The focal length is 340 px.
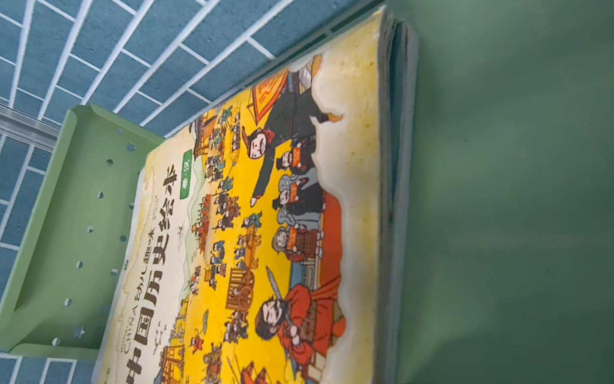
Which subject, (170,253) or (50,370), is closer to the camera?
(170,253)

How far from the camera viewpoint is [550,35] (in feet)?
0.372

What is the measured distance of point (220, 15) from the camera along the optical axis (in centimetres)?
30.8

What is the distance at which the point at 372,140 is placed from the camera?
0.123 meters

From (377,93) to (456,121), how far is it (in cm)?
2.7

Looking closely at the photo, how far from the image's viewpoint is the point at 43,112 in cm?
50.0

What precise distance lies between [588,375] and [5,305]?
0.324 meters

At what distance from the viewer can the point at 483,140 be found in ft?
0.375

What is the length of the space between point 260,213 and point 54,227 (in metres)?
0.212

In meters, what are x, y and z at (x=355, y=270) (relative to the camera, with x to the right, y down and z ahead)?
(0.015, 0.024, 0.113)

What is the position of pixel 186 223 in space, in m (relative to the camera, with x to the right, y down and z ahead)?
(-0.081, 0.020, 0.215)

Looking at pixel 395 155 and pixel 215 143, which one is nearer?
pixel 395 155

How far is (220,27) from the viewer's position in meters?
0.320

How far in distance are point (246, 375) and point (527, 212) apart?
0.366ft

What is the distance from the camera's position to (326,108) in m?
0.144

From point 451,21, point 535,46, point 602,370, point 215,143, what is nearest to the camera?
point 602,370

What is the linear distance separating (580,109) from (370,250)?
65 millimetres

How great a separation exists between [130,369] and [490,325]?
222 mm

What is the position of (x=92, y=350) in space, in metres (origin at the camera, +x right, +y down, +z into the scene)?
(-0.185, 0.127, 0.260)

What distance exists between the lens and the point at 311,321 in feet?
0.391

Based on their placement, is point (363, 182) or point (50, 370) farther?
point (50, 370)

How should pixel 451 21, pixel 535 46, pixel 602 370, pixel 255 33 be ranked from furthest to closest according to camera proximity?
pixel 255 33 > pixel 451 21 > pixel 535 46 > pixel 602 370

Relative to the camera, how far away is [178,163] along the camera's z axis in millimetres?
241
